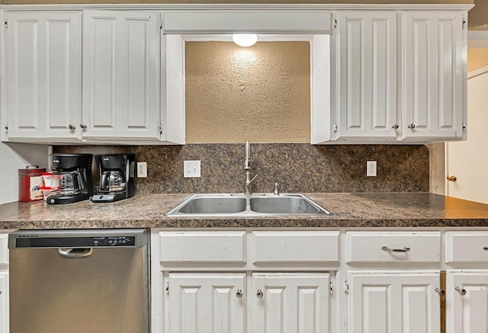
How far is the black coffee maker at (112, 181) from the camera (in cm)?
169.5
